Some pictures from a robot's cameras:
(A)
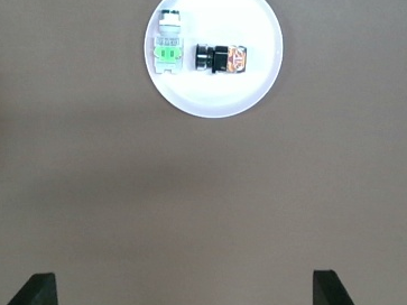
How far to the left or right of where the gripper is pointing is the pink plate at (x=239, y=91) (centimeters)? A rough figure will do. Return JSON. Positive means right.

{"right_cm": 5}

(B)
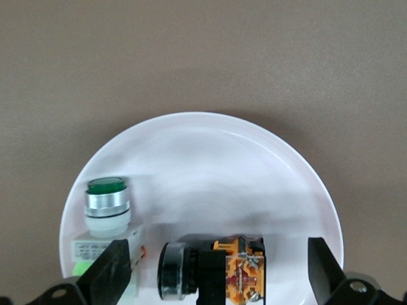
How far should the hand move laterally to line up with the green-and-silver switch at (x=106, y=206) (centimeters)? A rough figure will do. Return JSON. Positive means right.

{"right_cm": -7}

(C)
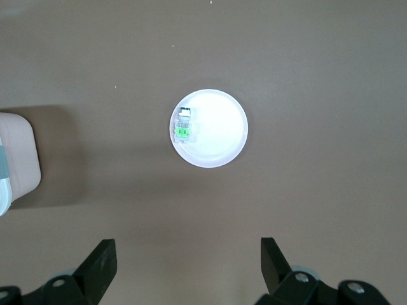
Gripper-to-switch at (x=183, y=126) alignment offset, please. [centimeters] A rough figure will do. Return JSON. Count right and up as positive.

{"right_cm": -3, "up_cm": 7}

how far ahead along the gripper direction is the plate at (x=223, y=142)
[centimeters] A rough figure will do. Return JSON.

{"estimate_cm": 44}

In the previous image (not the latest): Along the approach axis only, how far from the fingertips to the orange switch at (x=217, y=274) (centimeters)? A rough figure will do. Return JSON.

{"estimate_cm": 2}

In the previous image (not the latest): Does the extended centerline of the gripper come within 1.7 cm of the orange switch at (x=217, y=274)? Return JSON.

{"estimate": false}

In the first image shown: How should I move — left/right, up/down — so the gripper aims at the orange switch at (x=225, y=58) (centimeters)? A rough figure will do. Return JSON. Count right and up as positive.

{"right_cm": 3, "up_cm": 9}

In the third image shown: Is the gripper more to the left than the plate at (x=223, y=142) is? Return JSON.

{"estimate": true}

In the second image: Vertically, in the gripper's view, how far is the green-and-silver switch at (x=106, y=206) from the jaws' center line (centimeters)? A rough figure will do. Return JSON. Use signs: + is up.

{"up_cm": 1}

